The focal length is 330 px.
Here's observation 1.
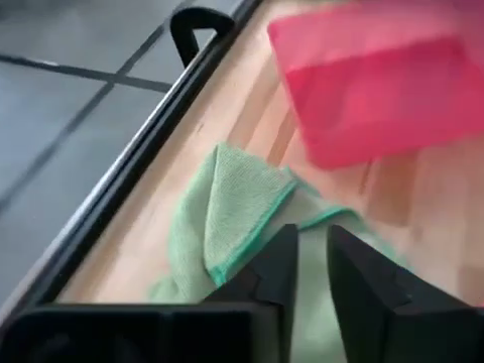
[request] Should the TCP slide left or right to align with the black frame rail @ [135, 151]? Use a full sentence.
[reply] Relative to the end effector, the black frame rail @ [135, 151] falls on the left.
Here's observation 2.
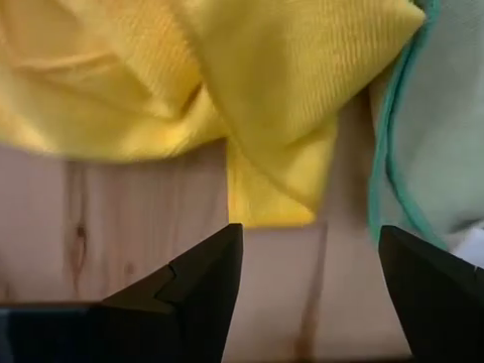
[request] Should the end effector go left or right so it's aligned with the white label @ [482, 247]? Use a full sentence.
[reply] Measured against the claw, the white label @ [482, 247] lies right.
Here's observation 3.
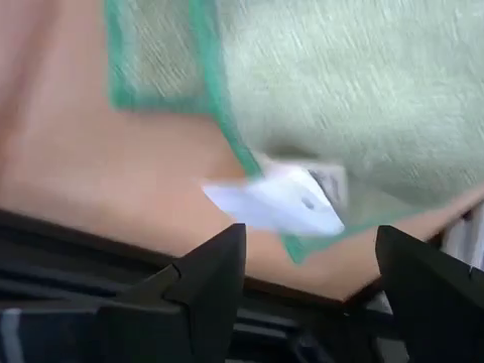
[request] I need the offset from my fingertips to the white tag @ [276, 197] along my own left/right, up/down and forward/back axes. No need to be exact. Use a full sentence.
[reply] The gripper-frame move from the fingertips to the white tag @ [276, 197] is 1 cm left, 1 cm up and 2 cm forward.
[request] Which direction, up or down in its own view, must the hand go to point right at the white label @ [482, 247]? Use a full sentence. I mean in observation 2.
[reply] To point straight at the white label @ [482, 247], the robot's hand shifts in its camera picture down.
